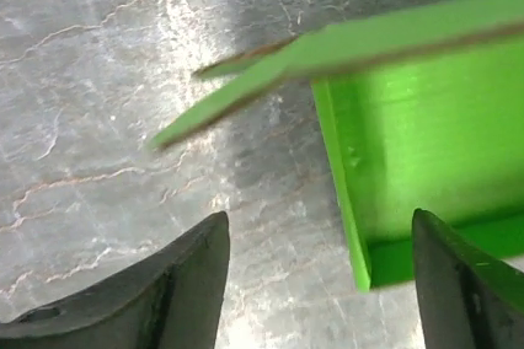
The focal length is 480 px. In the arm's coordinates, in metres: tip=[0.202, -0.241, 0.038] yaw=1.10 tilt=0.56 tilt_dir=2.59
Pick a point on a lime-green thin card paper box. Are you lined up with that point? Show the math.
Lime-green thin card paper box: pixel (500, 112)
Going straight down, the gripper lands at: (315, 189)
Gap right in the picture ≈ 0.066 m
Gap up in the picture ≈ 0.029 m
Picture right, in the arm's axes = (cos(yaw), sin(yaw)) = (cos(1.10), sin(1.10)) = (0.454, 0.891)
Picture up, in the arm's axes = (-sin(yaw), cos(yaw)) = (-0.891, 0.454)
Move = gap right · picture right + gap up · picture up = 0.066 · (0.454, 0.891) + 0.029 · (-0.891, 0.454) = (0.004, 0.072) m
New position = tip + move = (0.202, -0.241) + (0.004, 0.072) = (0.206, -0.169) m
Length of the move = √(0.004² + 0.072²) = 0.072 m
Lined up (within 0.02 m)? 0.072 ≥ 0.02, so no
